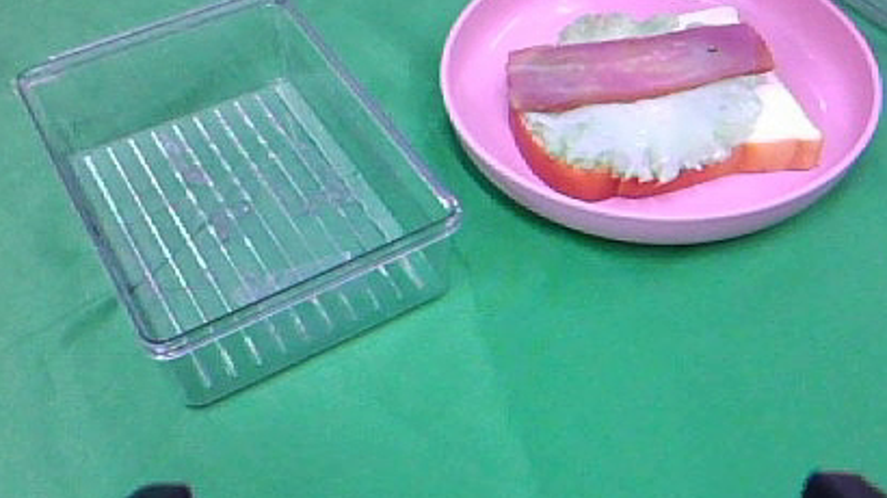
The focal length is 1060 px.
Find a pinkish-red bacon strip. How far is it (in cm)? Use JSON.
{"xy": [650, 66], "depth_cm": 51.8}
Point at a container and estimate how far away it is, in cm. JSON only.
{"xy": [265, 217], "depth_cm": 49.8}
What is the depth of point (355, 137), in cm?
50.6
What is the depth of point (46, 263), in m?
0.482
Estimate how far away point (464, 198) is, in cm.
50.5
